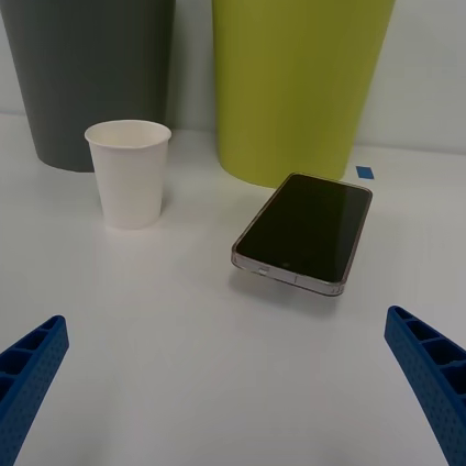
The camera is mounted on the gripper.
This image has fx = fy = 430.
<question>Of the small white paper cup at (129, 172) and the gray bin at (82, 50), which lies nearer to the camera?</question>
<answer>small white paper cup</answer>
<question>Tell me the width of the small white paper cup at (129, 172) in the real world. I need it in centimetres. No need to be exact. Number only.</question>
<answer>6</answer>
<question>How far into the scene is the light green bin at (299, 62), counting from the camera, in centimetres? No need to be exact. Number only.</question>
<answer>41</answer>
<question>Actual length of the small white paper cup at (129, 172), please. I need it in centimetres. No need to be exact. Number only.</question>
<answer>10</answer>
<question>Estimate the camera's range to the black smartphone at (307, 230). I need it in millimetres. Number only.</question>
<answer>330</answer>
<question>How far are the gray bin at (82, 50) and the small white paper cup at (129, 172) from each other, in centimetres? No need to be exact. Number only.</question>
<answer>15</answer>
